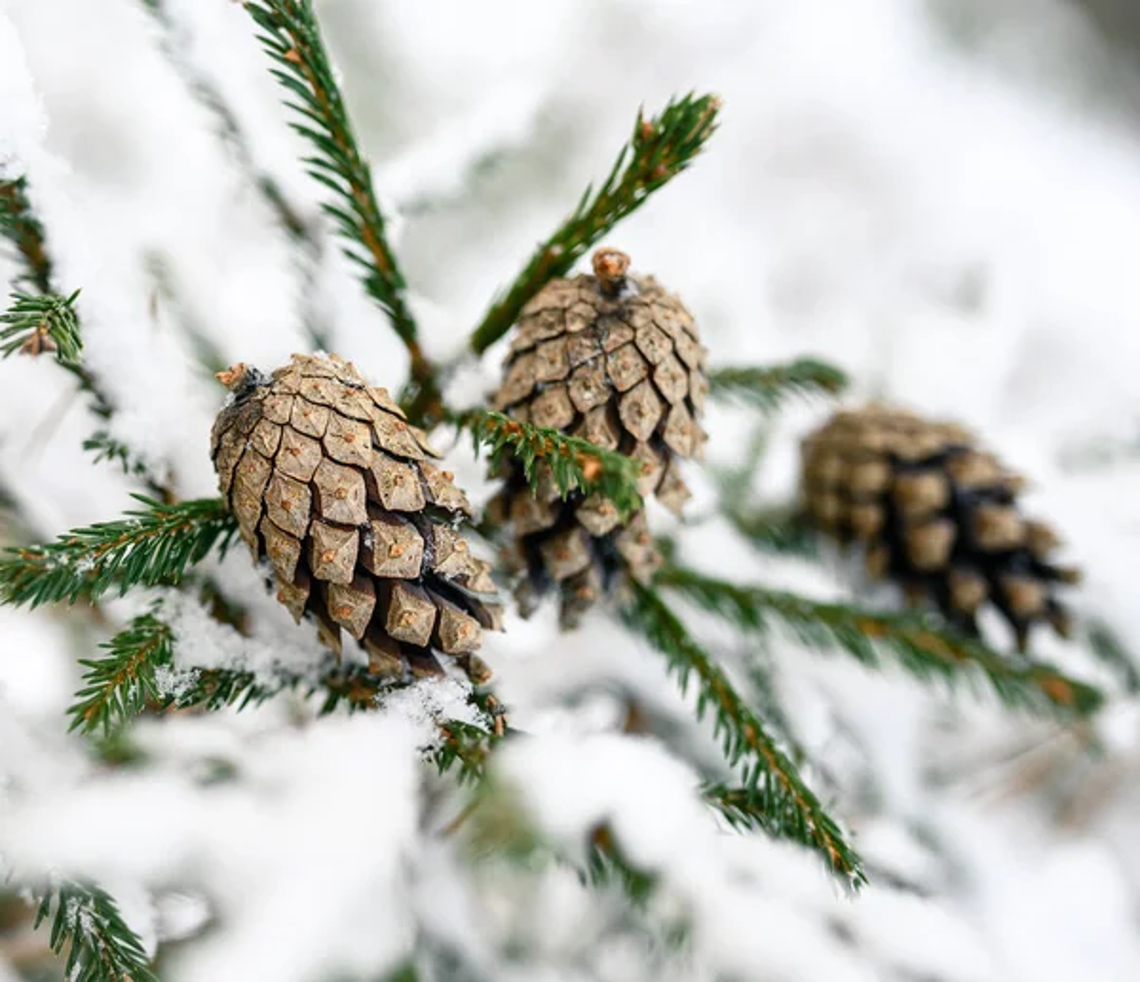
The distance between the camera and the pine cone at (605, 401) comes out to 15 cm.
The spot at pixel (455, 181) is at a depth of 21 cm.
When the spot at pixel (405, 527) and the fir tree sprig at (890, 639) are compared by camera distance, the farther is the fir tree sprig at (890, 639).
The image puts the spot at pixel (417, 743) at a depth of 15 cm.
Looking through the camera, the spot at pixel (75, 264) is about 15 cm away.
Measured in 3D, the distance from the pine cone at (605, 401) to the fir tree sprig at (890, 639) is 7 cm.
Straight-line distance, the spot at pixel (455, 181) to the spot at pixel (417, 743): 10 cm.
